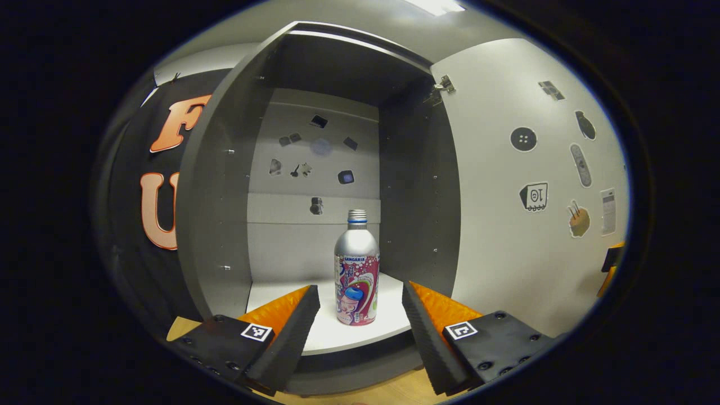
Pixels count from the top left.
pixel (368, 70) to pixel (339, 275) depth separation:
4.0 inches
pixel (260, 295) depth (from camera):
11.6 inches
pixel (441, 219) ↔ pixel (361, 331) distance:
10.3 inches
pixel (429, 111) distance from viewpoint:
13.1 inches
